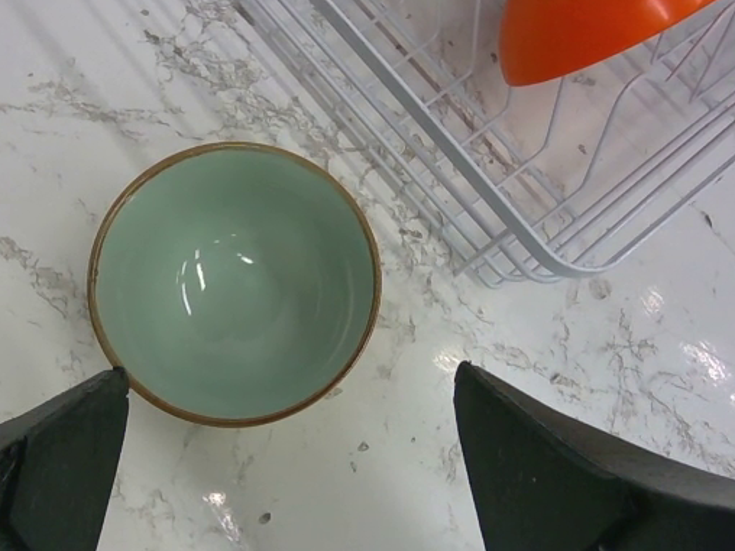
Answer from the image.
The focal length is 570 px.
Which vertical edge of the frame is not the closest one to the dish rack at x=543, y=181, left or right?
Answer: left
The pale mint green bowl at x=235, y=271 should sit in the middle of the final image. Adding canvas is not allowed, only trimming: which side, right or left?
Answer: right
